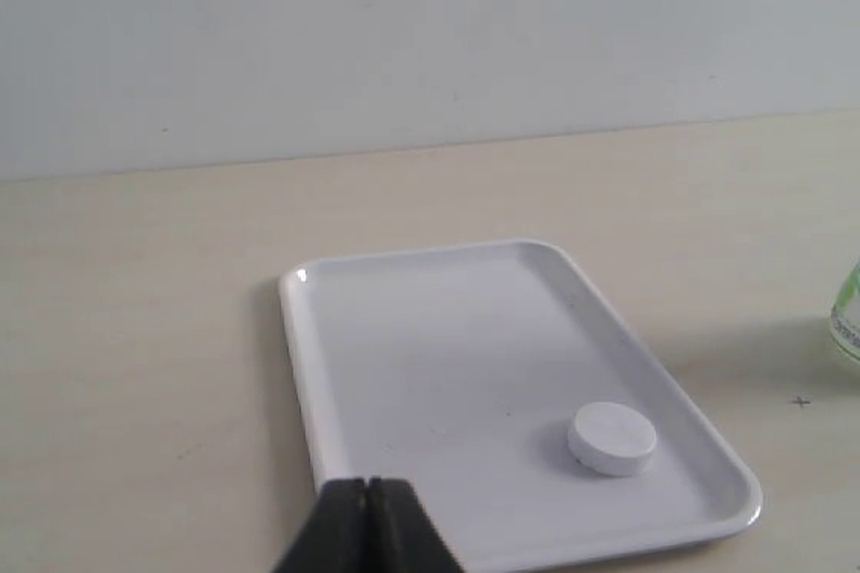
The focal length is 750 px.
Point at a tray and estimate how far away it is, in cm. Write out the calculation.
Pixel: (449, 364)
Edge pixels: (306, 435), (668, 375)
Size in the image = sqrt((668 - 306)^2 + (435 - 375)^2) = 367 px
Actual size ≈ 19.7 cm
Depth = focal length * actual size / size in the image = 750 * 19.7 / 367 = 40.3 cm
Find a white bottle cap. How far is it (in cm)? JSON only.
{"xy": [611, 438], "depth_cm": 36.6}
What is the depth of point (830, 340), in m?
0.452
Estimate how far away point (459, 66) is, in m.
0.663
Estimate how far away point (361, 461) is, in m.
0.372
